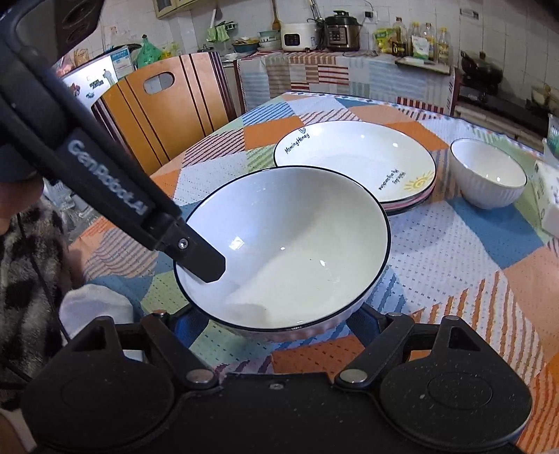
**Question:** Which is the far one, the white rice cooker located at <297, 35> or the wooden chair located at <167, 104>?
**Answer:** the white rice cooker

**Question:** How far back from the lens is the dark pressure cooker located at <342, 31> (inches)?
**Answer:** 44.1in

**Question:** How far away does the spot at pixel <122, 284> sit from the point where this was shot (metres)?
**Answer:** 0.267m

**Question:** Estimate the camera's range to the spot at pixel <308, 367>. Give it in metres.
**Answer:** 0.184m

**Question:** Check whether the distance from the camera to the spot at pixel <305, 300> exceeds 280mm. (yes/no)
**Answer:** no

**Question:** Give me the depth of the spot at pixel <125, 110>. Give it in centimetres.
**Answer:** 52.1cm

